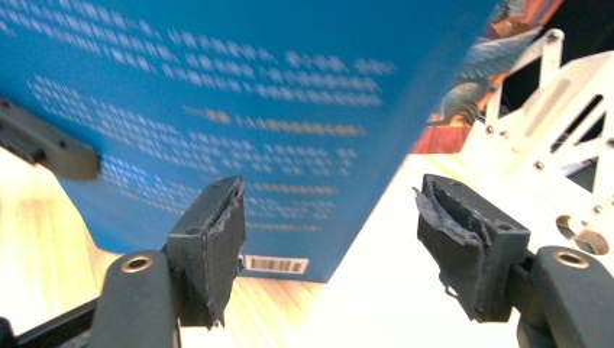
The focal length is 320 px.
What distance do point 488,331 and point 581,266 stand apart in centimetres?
21.1

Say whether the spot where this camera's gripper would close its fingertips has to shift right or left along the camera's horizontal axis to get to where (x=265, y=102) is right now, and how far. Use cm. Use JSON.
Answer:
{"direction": "left", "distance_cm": 2.3}

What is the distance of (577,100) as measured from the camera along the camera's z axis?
27.7cm

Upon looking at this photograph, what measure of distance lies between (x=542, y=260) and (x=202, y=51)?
10.6 cm

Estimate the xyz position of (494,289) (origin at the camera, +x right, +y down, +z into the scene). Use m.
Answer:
(0.043, 0.026, 0.071)

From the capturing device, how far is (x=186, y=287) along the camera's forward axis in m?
0.069

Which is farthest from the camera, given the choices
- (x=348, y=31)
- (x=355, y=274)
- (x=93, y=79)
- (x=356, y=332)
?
(x=355, y=274)

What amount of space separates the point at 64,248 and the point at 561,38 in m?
0.439

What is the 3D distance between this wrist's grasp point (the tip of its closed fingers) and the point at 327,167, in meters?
0.025

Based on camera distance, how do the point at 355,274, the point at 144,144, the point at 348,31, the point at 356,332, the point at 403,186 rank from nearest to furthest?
the point at 348,31 → the point at 144,144 → the point at 356,332 → the point at 355,274 → the point at 403,186

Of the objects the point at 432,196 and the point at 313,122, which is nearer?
the point at 432,196

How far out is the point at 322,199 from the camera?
0.152 m

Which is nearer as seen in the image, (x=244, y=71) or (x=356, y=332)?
(x=244, y=71)

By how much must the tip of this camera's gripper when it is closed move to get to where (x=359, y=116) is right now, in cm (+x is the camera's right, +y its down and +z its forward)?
(1.1, -2.7, 0.3)

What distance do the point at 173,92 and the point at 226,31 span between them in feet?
0.109

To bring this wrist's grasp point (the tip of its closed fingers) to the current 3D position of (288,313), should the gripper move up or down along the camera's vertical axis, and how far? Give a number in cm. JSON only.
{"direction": "down", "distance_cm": 9.0}

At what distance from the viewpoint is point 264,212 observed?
16.3 centimetres

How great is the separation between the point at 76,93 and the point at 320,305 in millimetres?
190

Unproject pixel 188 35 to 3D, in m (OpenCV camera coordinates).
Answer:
(-0.037, -0.043, 0.098)

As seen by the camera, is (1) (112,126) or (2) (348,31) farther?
(1) (112,126)

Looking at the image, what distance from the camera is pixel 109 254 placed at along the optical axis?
226 mm

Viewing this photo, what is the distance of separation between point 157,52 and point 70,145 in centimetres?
6.6

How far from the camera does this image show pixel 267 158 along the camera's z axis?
5.27 inches

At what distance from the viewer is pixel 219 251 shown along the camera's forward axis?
0.075m

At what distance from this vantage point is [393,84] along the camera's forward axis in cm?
10.4

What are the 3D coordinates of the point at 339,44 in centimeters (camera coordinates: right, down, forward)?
(1.0, -3.9, 9.6)

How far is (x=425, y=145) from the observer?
14.53 inches
